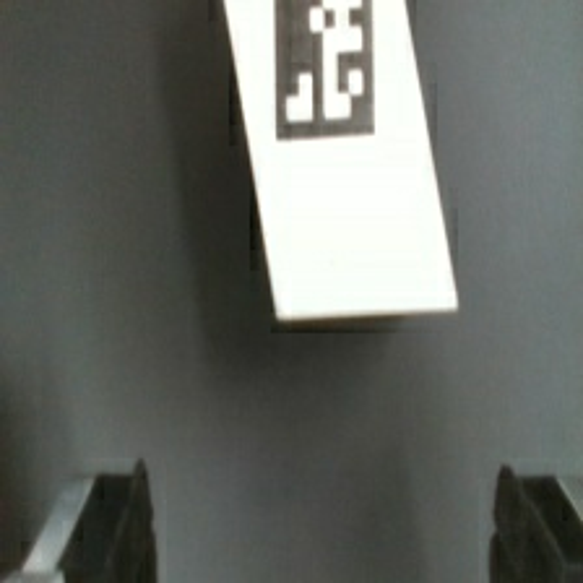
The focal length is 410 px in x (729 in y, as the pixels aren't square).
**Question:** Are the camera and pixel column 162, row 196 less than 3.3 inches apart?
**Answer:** Nope.

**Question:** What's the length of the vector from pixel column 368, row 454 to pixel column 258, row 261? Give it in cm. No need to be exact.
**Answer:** 4 centimeters.

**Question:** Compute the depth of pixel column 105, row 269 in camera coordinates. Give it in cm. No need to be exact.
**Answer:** 12 centimeters.

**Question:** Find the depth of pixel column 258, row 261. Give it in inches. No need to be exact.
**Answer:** 5 inches.

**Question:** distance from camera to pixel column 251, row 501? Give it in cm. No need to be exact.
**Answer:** 12 centimeters.

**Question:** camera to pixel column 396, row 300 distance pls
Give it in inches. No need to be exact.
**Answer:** 3 inches.

